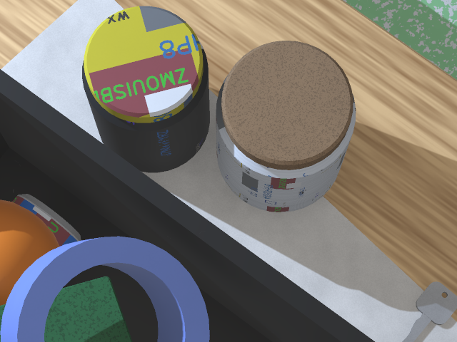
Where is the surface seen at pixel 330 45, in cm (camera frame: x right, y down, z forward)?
(7.3, -9.0, 84.7)

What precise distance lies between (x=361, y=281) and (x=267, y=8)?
208 millimetres

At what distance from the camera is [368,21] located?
0.85 m

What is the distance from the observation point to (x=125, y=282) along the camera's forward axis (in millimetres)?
797

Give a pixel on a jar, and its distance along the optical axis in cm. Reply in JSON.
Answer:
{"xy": [283, 125], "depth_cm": 71.1}

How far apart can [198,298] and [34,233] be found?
0.11 metres

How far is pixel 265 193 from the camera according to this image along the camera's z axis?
0.76 m

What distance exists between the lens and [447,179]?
32.33 inches

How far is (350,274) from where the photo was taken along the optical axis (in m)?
0.80

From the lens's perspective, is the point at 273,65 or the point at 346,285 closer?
the point at 273,65

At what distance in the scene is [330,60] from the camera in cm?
72.3

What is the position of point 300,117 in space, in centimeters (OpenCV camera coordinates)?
(4.4, -3.2, 71.3)

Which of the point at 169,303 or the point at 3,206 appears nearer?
the point at 169,303

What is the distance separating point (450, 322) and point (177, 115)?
0.24 m

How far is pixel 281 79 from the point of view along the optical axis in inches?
28.32

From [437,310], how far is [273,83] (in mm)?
199

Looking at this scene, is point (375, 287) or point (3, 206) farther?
point (375, 287)

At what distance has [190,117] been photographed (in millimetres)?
735
